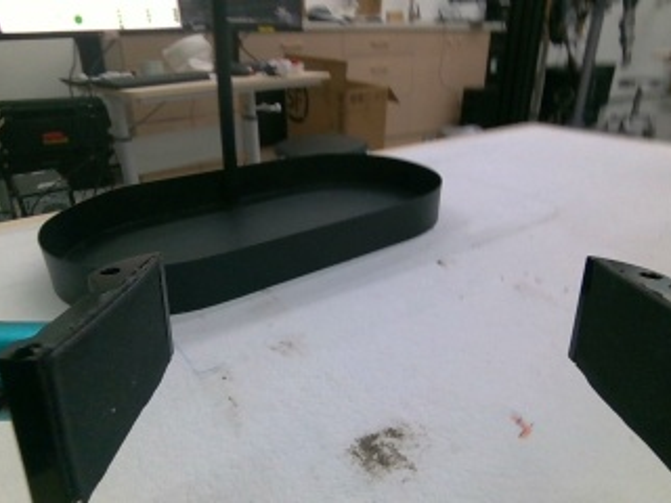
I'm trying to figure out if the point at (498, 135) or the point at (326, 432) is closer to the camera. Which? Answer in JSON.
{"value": "point at (326, 432)"}

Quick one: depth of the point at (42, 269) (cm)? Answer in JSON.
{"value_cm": 30.0}

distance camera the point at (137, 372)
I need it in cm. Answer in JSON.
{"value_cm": 7.7}

